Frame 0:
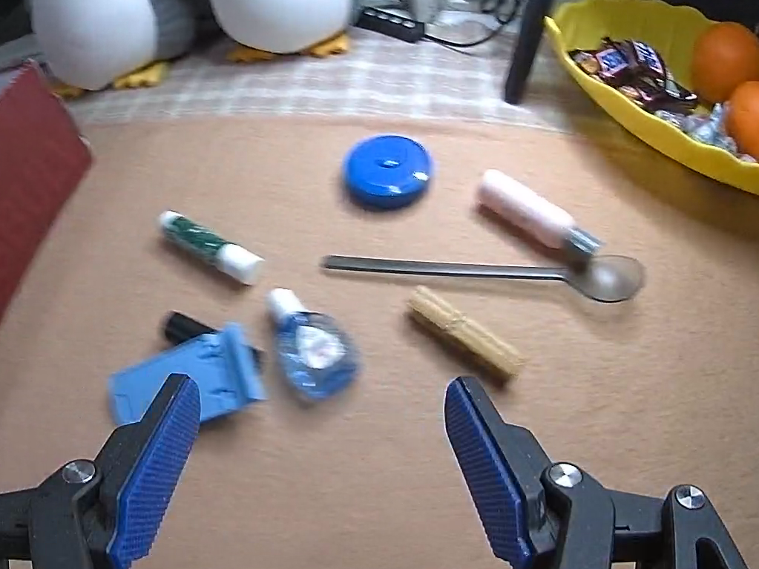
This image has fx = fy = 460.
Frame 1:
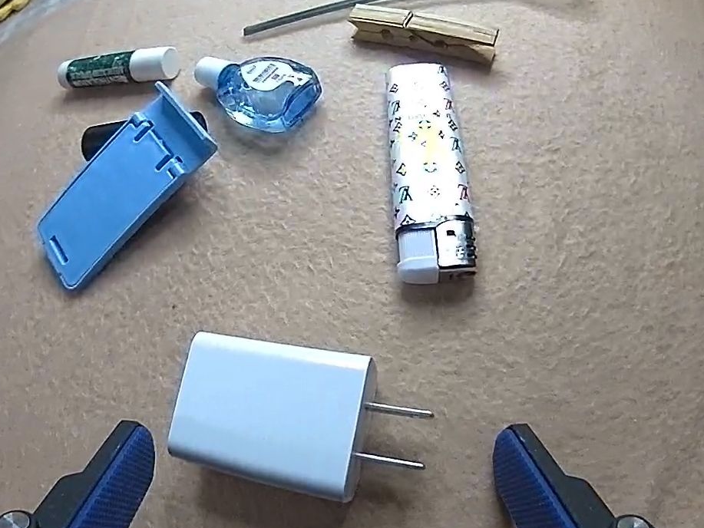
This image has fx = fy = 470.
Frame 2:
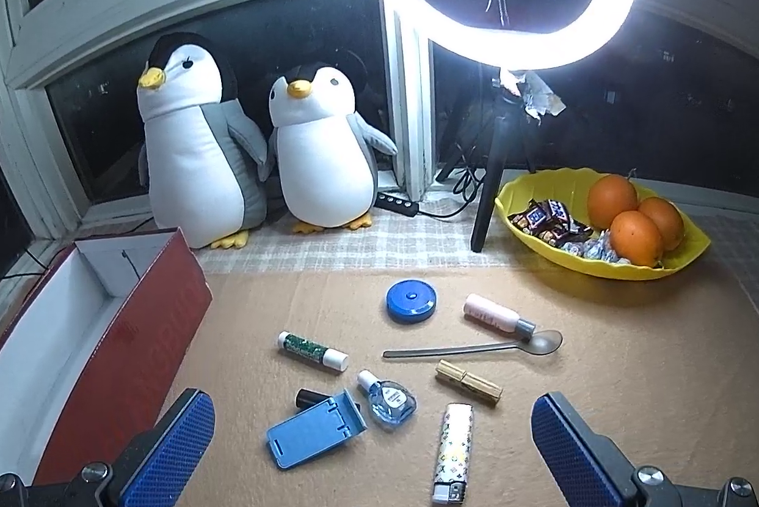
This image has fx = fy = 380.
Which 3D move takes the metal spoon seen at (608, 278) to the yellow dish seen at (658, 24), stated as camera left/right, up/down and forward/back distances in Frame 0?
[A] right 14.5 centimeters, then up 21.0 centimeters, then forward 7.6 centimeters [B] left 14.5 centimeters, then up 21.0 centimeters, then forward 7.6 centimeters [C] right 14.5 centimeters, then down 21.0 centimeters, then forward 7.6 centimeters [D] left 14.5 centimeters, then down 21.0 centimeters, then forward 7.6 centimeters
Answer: A
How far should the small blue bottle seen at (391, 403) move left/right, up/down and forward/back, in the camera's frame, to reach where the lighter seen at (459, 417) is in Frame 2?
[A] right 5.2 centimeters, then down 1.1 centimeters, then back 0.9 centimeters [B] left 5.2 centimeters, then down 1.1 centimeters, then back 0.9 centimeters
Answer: A
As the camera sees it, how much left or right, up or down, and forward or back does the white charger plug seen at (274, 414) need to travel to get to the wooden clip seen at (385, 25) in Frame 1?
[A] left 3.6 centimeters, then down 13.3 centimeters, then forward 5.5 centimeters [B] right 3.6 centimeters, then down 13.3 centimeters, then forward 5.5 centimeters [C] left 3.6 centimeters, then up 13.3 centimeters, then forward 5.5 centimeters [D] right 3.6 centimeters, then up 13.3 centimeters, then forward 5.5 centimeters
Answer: D
